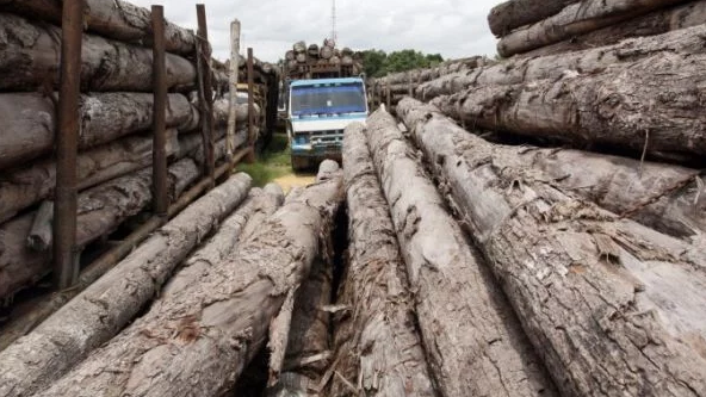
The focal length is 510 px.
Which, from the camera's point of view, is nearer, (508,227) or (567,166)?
(508,227)

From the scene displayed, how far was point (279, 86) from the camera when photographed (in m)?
21.7

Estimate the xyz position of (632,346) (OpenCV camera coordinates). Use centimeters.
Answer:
(87, 46, 160)

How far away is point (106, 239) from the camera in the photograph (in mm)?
5137

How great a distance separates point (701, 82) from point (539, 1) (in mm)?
5903

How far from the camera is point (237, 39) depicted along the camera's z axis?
1259 cm

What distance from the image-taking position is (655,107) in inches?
110

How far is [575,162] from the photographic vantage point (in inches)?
137

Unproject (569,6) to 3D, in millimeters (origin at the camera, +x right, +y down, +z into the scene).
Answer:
(2798, -2482, 6653)

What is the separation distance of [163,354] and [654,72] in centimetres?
299

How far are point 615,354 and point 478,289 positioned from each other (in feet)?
3.62

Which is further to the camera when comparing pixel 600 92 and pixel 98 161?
pixel 98 161

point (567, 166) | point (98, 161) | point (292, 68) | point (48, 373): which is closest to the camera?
point (48, 373)

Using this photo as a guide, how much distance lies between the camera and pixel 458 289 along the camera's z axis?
2743mm

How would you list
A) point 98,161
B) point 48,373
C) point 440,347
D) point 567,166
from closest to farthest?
point 440,347
point 48,373
point 567,166
point 98,161

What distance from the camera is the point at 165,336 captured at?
8.32ft

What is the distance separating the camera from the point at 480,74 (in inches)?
296

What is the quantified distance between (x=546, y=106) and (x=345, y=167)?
3485mm

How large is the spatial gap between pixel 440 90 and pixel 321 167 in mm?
2766

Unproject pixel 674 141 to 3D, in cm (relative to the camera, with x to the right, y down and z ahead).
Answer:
(168, -30, 270)

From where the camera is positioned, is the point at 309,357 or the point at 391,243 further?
the point at 391,243

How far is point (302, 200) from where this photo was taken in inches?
199

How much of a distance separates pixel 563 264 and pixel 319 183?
4735 millimetres
